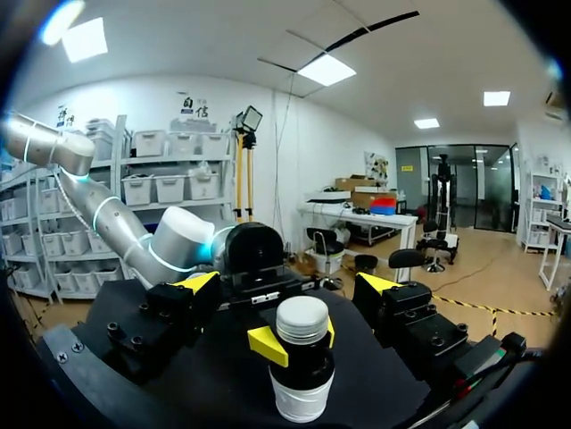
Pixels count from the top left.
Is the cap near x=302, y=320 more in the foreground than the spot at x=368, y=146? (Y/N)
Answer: Y.
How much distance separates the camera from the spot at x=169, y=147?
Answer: 137.9cm.
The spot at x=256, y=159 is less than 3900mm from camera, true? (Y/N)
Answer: Y.
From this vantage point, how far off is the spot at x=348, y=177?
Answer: 349.0cm.
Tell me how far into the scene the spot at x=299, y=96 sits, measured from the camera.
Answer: 266.0cm.
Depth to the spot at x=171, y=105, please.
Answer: 164.5cm.
